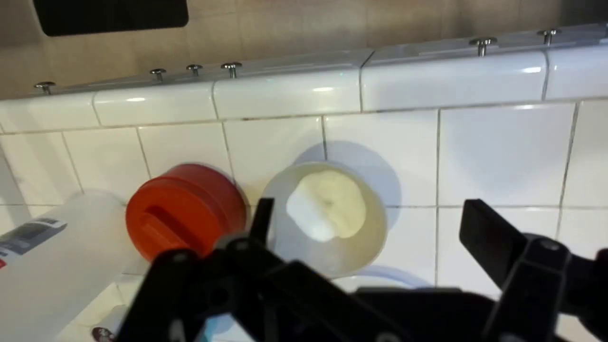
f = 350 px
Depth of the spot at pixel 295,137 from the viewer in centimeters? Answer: 37.2 centimetres
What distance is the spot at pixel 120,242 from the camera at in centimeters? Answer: 43.7 centimetres
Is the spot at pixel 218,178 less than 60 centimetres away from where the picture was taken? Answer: Yes
